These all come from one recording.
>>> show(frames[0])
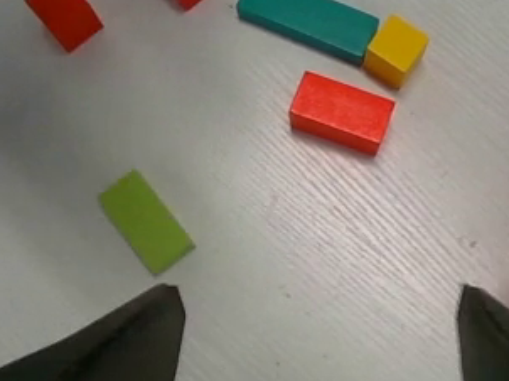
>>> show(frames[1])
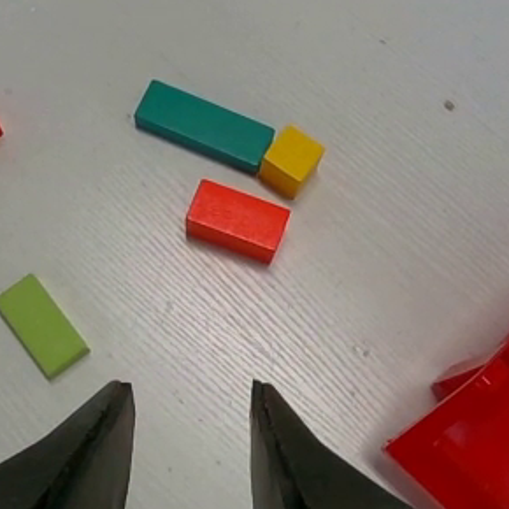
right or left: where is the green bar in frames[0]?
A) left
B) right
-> A
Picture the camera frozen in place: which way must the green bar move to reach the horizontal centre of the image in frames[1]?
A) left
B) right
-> B
